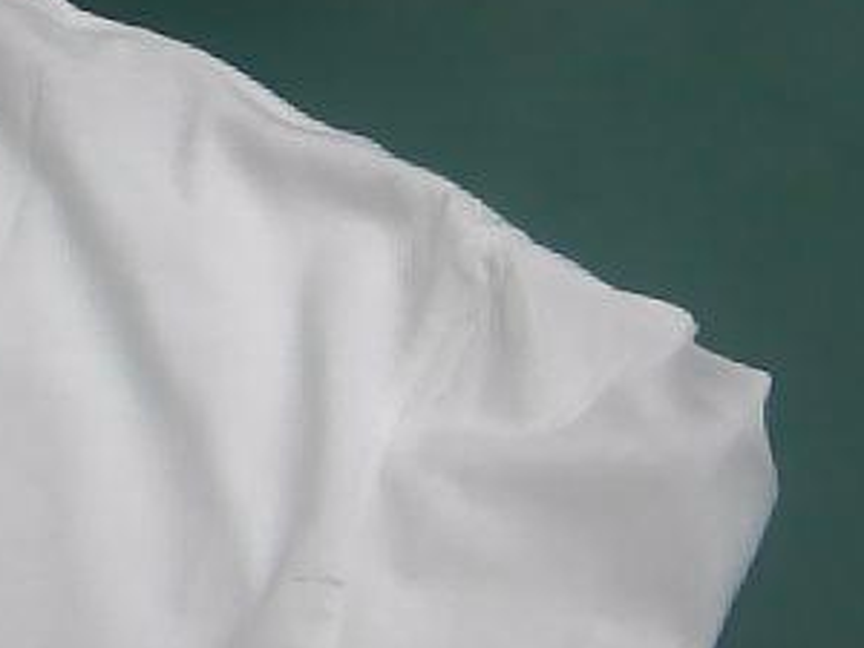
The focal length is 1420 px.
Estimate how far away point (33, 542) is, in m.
0.336
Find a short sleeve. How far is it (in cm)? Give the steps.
Pixel: (574, 493)
Opposite edges: (393, 434), (727, 610)
Size in pixels = sqrt((727 - 393)^2 + (610 - 434)^2) = 378 px
True size ≈ 8.6 cm
Depth = focal length * true size / size in pixels = 1420 * 8.6 / 378 = 32.3 cm
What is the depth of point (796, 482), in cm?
34.4
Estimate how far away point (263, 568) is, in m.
0.314
